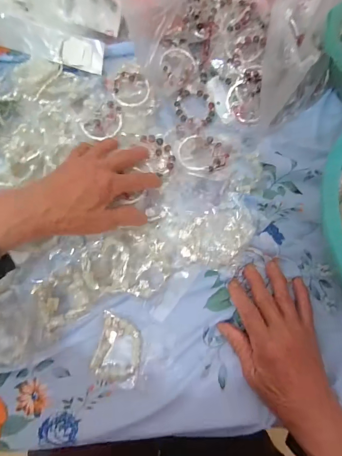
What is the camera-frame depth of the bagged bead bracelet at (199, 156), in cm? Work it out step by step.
Edge pixels: (175, 153), (229, 153)
Physical size across the view ≈ 7.1 cm
Size in pixels = 229 - 175 = 54 px
Focal length ≈ 300 px
Distance = focal length × physical size / size in pixels = 300 × 7.1 / 54 = 39.4 cm
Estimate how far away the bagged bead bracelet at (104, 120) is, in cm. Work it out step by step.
Edge pixels: (87, 137), (121, 107)
Physical size across the view ≈ 6.1 cm
Size in pixels = √((121 - 87)² + (137 - 107)²) = 45 px
Distance = focal length × physical size / size in pixels = 300 × 6.1 / 45 = 40.7 cm
